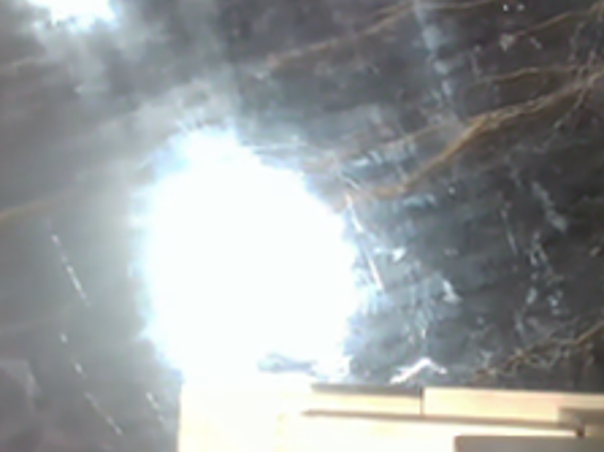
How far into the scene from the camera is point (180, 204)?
36.6 centimetres

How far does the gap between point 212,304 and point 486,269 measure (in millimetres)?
81

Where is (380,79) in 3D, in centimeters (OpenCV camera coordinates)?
(2.3, -4.3, 36.3)

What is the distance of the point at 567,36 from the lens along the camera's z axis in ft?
1.176

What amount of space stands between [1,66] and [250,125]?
0.076 metres

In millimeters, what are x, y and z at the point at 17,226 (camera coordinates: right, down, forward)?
(-83, 0, 371)

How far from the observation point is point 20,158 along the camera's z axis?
373 mm

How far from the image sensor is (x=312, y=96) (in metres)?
0.365

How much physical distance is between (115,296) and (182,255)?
0.076 feet

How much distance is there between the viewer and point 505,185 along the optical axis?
1.169ft

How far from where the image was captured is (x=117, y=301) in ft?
1.199

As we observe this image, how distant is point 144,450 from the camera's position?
1.183 ft

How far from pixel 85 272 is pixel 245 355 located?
5.3cm

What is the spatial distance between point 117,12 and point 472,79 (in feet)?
0.350

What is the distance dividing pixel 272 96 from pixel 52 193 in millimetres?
71

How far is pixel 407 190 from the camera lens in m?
0.359

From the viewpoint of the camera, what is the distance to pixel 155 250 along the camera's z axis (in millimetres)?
366

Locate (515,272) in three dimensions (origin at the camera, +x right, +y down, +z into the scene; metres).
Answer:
(0.062, 0.013, 0.354)
